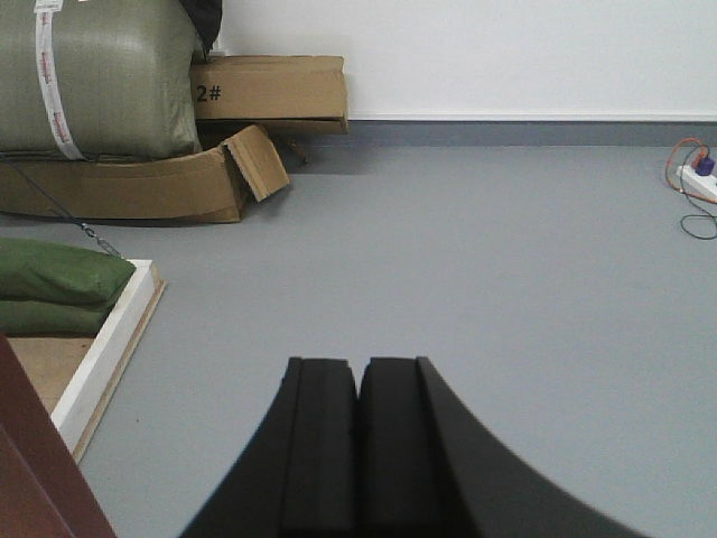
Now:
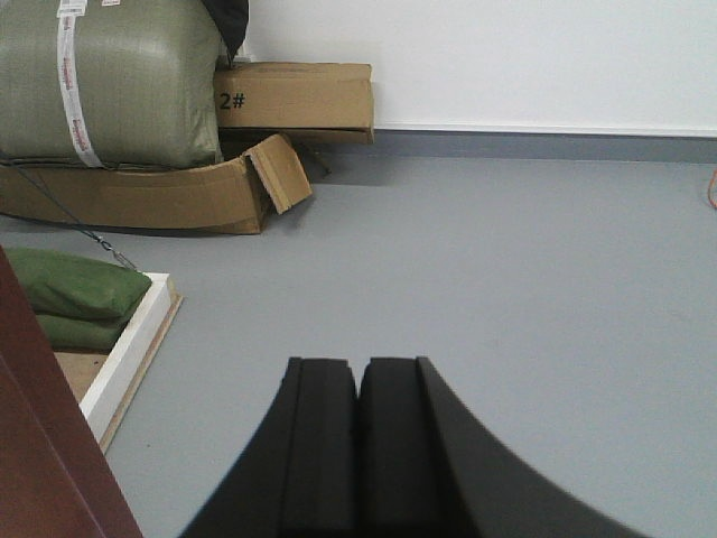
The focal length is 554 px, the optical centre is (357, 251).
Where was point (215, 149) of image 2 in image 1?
[193, 139]
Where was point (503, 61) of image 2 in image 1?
[470, 51]
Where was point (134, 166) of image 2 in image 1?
[115, 157]
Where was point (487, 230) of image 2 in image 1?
[458, 213]
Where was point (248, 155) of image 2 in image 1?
[225, 144]
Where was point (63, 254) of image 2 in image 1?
[47, 243]
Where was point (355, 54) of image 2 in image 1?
[328, 46]
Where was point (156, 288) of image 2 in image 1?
[140, 273]
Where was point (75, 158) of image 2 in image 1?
[56, 150]
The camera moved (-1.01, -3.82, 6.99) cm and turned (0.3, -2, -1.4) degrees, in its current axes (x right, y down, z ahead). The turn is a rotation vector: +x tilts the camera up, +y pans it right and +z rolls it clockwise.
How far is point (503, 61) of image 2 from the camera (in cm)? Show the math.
Same point in image 1: (470, 51)
Lens distortion: small
With the camera's turn undone = (470, 51) rotated by (-0.3, 2, 1.4) degrees = (495, 56)
Parallax in x = 495 − 503 = -8 px, too small to triangulate
Depth ≈ 190.1 cm
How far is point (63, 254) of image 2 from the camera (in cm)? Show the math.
Same point in image 1: (47, 243)
Lens distortion: small
With the camera's turn undone = (47, 243) rotated by (-0.3, 2, 1.4) degrees = (72, 239)
Parallax in y = 239 − 254 = -15 px
Pixels from centre = 239 − 251 = -12 px
Depth = (focal length × move down − pixels from centre × move ahead) / parallax = (554 × (-3.82) − (-12) × 6.99) / (-15) = (-2116.28 − (-83.88)) / (-15) = -2032.4 / (-15) = 135.5 cm
